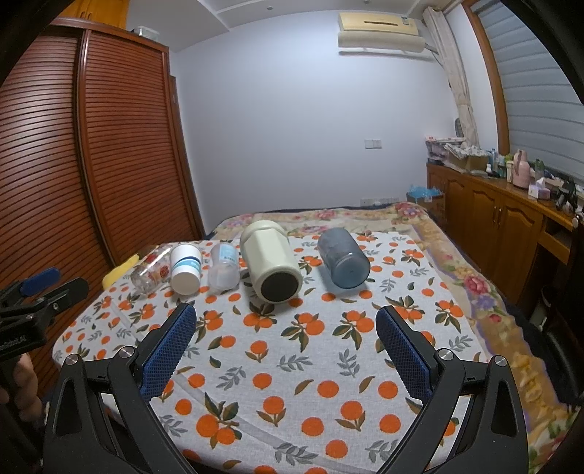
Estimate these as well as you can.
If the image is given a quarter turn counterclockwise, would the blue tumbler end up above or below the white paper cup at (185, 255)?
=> above
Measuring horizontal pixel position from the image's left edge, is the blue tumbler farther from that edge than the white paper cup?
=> yes
